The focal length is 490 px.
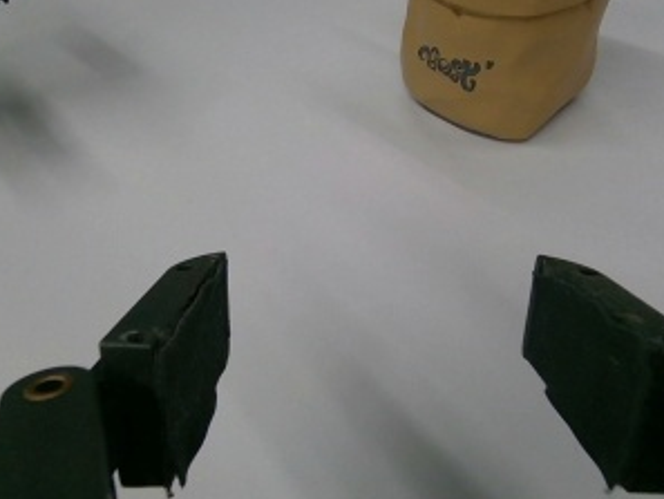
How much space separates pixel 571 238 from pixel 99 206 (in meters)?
0.218

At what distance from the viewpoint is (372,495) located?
14.1 centimetres

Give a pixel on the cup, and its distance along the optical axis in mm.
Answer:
[504,45], 182 mm

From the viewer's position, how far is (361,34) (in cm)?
29.5

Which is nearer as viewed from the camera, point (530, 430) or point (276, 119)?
point (530, 430)

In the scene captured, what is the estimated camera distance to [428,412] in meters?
0.152

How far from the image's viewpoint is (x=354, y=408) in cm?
15.7

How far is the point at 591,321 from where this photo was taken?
0.078 meters

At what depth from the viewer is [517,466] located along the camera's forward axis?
0.138 metres

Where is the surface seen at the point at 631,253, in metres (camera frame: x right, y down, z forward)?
(0.106, 0.002, 0.171)

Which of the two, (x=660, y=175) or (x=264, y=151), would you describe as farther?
(x=264, y=151)

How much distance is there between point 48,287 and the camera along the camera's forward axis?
0.218 m

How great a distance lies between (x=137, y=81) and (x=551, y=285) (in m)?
0.305

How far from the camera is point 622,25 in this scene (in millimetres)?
252

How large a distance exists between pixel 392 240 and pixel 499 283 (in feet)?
0.146

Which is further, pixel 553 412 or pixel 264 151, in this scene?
pixel 264 151

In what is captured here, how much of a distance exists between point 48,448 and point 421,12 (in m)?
0.203

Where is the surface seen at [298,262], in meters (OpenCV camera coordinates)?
(-0.014, 0.005, 0.198)
